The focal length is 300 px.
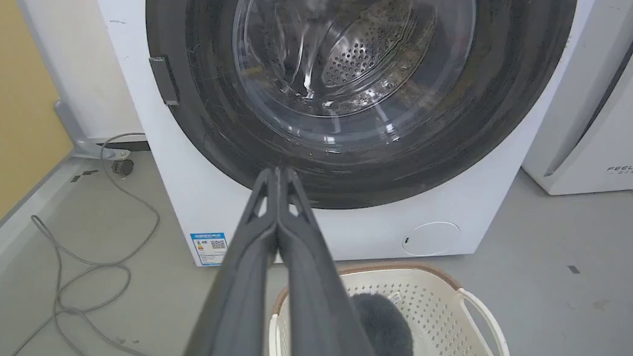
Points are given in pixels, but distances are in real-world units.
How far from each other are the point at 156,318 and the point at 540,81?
29.95 inches

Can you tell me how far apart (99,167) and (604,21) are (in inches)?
57.23

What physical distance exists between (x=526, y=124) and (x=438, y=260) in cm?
35.9

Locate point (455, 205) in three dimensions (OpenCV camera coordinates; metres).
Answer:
(0.253, 0.051, 0.580)

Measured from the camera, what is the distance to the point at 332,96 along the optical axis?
0.465 metres

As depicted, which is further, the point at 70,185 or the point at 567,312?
the point at 70,185

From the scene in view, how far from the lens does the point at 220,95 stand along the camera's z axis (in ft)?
1.259

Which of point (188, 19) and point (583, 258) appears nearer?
point (188, 19)

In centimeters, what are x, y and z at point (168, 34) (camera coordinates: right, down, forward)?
(-16.8, -16.3, 31.4)

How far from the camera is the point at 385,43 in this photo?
0.420 m

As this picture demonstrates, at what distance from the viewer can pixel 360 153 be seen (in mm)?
463

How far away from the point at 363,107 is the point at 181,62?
273mm

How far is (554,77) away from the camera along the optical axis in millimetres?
423

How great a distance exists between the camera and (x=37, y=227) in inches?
30.61

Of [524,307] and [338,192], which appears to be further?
[524,307]

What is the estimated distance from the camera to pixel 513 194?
2.857 ft

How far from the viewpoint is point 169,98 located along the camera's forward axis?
352mm

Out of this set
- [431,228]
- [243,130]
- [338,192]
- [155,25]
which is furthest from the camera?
[431,228]

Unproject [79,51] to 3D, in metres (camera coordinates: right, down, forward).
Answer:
(-0.723, -0.385, 0.804)

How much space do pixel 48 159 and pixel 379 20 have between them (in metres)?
1.021

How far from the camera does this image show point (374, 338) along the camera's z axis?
44.8cm

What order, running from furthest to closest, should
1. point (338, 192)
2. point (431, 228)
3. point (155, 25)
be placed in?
point (431, 228) → point (338, 192) → point (155, 25)

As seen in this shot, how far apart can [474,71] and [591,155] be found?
23.14 inches
